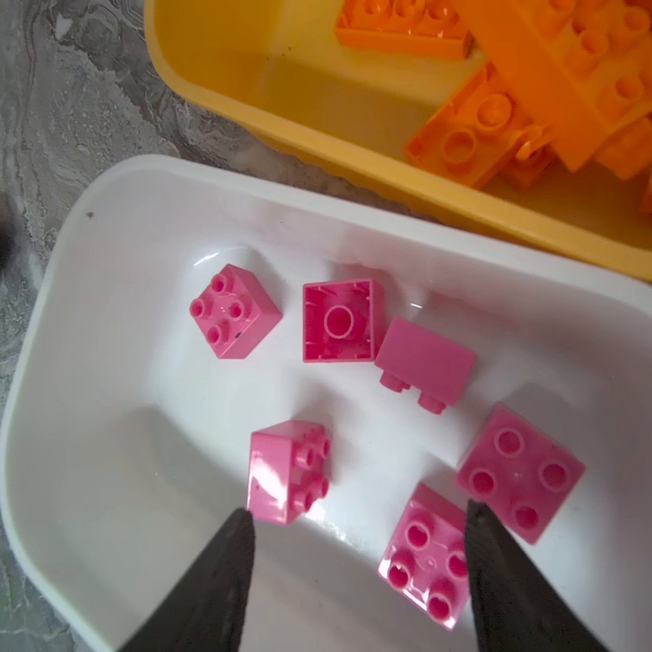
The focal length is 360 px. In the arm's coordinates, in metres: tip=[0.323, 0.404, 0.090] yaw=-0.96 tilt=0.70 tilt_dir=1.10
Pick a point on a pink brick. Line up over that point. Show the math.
Pink brick: pixel (423, 562)
Spot straight below the gripper: (406, 466)
Gap right in the image ≈ 0.010 m
Gap up in the image ≈ -0.028 m
Image right, in the arm's axes = (cos(yaw), sin(yaw)) = (cos(-0.96), sin(-0.96)) = (0.574, -0.819)
Image up, in the arm's axes = (-sin(yaw), cos(yaw)) = (0.819, 0.574)
Move = gap right · image right + gap up · image up = 0.010 · (0.574, -0.819) + (-0.028) · (0.819, 0.574) = (-0.017, -0.024) m
Goal = tip + move = (0.323, 0.404) + (-0.017, -0.024) = (0.306, 0.380) m
Length of the move = √((-0.017)² + (-0.024)²) = 0.029 m
Lined up already (within 0.02 m)? 0.029 ≥ 0.02, so no
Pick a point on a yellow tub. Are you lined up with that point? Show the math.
Yellow tub: pixel (253, 57)
Spot straight below the gripper: (406, 466)
Gap right in the image ≈ -0.074 m
Gap up in the image ≈ 0.193 m
Image right, in the arm's axes = (cos(yaw), sin(yaw)) = (cos(-0.96), sin(-0.96)) = (0.574, -0.819)
Image up, in the arm's axes = (-sin(yaw), cos(yaw)) = (0.819, 0.574)
Move = gap right · image right + gap up · image up = -0.074 · (0.574, -0.819) + 0.193 · (0.819, 0.574) = (0.116, 0.171) m
Goal = tip + move = (0.323, 0.404) + (0.116, 0.171) = (0.439, 0.575) m
Length of the move = √(0.116² + 0.171²) = 0.207 m
Lined up (within 0.02 m)? 0.207 ≥ 0.02, so no
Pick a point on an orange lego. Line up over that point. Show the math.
Orange lego: pixel (419, 28)
Spot straight below the gripper: (406, 466)
Gap right in the image ≈ 0.014 m
Gap up in the image ≈ 0.181 m
Image right, in the arm's axes = (cos(yaw), sin(yaw)) = (cos(-0.96), sin(-0.96)) = (0.574, -0.819)
Image up, in the arm's axes = (-sin(yaw), cos(yaw)) = (0.819, 0.574)
Move = gap right · image right + gap up · image up = 0.014 · (0.574, -0.819) + 0.181 · (0.819, 0.574) = (0.156, 0.092) m
Goal = tip + move = (0.323, 0.404) + (0.156, 0.092) = (0.479, 0.496) m
Length of the move = √(0.156² + 0.092²) = 0.181 m
Lined up already (within 0.02 m)? 0.181 ≥ 0.02, so no
